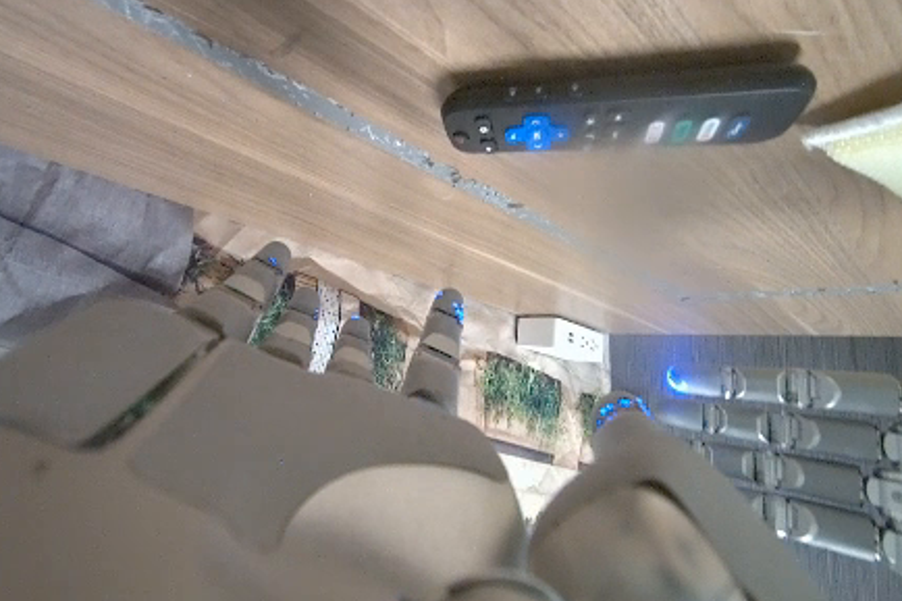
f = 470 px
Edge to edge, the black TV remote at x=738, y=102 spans 3.0 cm.
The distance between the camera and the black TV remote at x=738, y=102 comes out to 16.9 cm.
